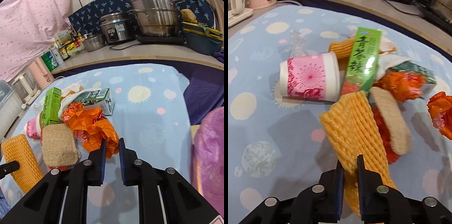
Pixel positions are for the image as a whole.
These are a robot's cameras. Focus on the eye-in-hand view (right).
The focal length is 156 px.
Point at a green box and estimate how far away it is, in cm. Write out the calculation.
Pixel: (363, 63)
Endpoints: (348, 60), (378, 66)
Size in the image = √((378 - 348)² + (66 - 60)²) = 31 px
Real size ≈ 4.4 cm
Depth = focal length × real size / size in the image = 156 × 4.4 / 31 = 22.1 cm
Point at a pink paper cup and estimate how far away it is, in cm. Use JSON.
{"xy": [310, 78], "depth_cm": 20.3}
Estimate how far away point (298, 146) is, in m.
0.20
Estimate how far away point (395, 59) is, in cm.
24.7
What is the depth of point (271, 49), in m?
0.28
